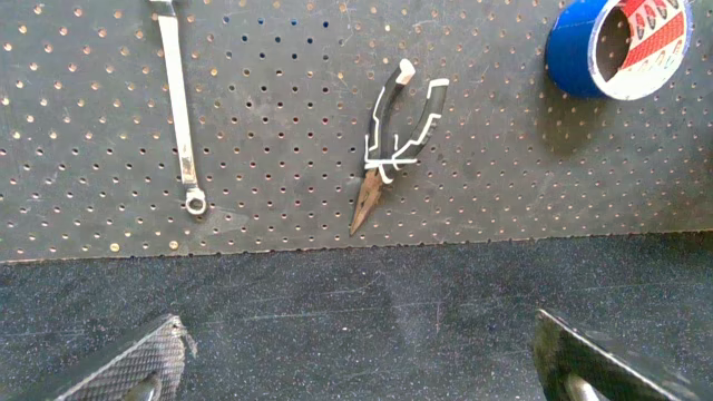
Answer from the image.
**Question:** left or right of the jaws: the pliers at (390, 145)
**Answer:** Right

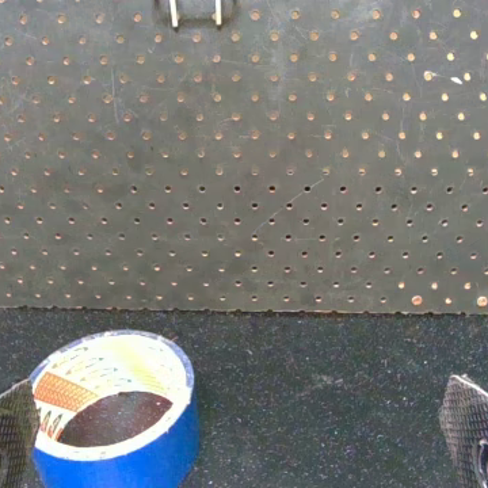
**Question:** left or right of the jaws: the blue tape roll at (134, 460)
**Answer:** Left

